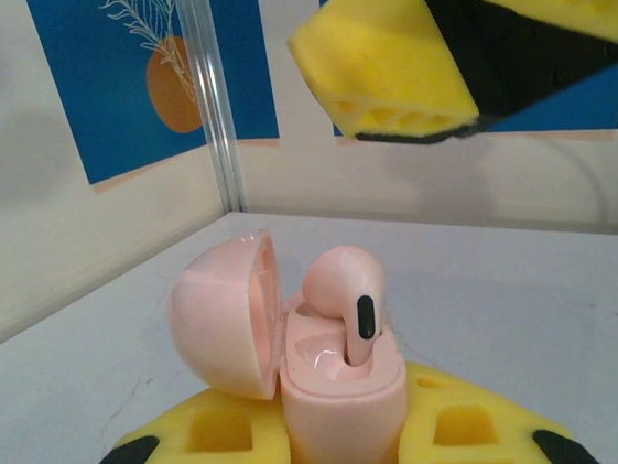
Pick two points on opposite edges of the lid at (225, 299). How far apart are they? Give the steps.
Actual size ≈ 2.8 cm
Edge pixels: (225, 241), (225, 391)
Size in the image = 391 - 241 = 150 px
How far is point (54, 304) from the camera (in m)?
0.565
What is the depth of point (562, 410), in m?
0.311
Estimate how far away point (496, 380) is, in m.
0.347
